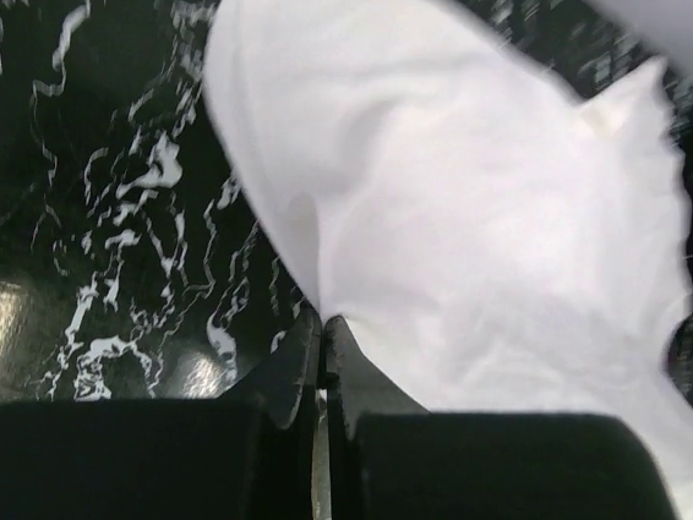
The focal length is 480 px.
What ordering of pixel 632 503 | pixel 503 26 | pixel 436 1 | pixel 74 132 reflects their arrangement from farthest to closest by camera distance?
pixel 503 26 > pixel 436 1 > pixel 74 132 > pixel 632 503

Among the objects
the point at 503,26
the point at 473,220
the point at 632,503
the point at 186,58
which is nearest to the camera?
the point at 632,503

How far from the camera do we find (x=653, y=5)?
60.6cm

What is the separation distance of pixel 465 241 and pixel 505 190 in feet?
0.247

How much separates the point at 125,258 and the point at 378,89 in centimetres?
24.6

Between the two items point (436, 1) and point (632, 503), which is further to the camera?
point (436, 1)

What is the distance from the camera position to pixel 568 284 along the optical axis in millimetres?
486

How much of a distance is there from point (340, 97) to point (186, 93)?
12.2cm

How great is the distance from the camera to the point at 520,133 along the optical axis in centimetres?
48.2

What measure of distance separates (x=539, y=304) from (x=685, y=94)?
472 mm

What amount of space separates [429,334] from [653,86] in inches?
20.64

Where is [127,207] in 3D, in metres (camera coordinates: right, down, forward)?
(-0.158, -0.038, 0.339)

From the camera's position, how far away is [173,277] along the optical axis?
13.75 inches

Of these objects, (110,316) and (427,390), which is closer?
(110,316)

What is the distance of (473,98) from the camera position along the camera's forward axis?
18.02 inches

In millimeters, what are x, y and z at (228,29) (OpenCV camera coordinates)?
(-95, -185, 378)

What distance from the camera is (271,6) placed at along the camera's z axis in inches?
15.18

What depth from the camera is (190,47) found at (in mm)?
370

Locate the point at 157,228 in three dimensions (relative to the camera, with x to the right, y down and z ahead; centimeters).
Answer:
(-14.0, -2.4, 34.7)

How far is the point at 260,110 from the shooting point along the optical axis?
37.1 centimetres

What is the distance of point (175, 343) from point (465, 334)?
242mm

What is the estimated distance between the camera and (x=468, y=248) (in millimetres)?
433

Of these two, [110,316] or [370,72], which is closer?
[110,316]
